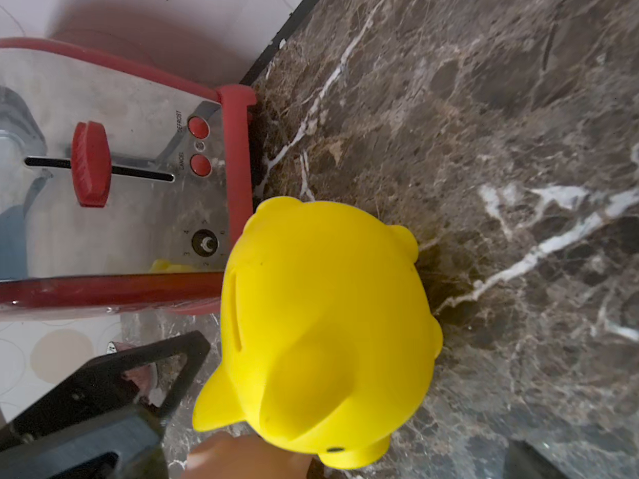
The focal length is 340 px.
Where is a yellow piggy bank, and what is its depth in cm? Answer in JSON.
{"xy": [331, 333], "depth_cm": 12.9}
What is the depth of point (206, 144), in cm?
26.9
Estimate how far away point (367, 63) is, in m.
0.22
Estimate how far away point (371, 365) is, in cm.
13.1
